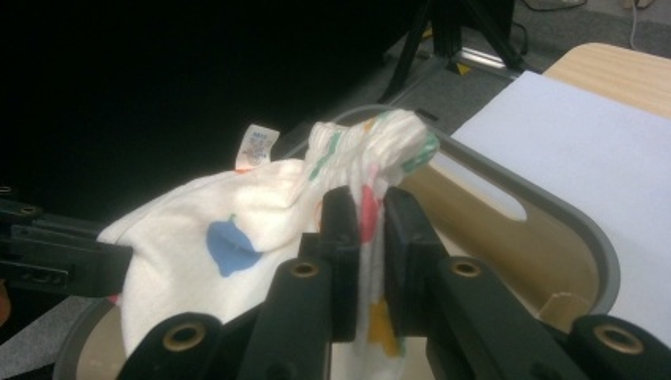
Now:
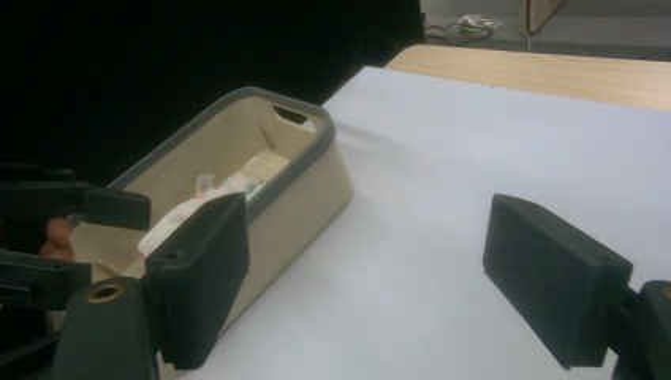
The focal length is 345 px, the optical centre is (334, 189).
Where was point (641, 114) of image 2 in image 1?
out of view
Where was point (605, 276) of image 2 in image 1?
on the gripper
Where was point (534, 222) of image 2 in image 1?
on the gripper
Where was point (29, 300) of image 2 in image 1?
moved
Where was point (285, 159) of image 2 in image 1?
hidden
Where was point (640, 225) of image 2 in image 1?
out of view
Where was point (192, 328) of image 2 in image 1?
on the gripper
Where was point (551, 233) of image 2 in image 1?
on the gripper
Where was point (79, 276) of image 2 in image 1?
moved
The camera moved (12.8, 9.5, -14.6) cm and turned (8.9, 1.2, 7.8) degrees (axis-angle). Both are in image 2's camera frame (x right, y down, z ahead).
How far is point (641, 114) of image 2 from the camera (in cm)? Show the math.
Match in image 1: out of view, so can't triangulate
Depth by eye ≈ 28.8 cm
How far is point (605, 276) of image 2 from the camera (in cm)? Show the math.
Match in image 1: it moves with the camera, so can't triangulate
Depth by eye ≈ 6.3 cm
